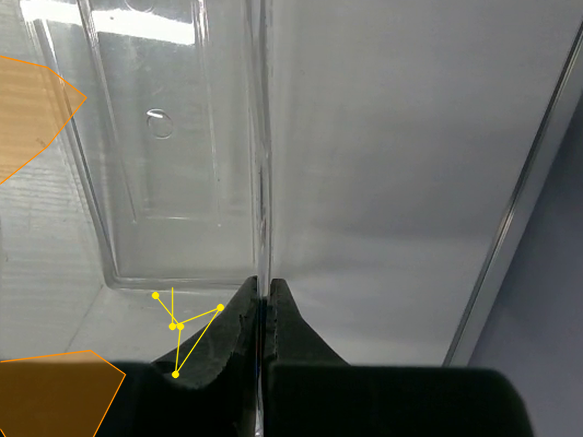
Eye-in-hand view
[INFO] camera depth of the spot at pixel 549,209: 19 centimeters.
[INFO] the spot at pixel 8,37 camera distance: 14 centimeters.
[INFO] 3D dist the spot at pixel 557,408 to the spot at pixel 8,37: 26 centimeters.
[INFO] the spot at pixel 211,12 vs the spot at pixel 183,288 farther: The spot at pixel 183,288.
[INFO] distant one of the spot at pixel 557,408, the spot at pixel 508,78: The spot at pixel 557,408.
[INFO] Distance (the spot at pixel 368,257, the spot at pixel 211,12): 11 centimeters.
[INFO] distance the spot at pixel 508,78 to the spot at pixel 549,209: 6 centimeters.
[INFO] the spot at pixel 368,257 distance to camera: 19 centimeters.
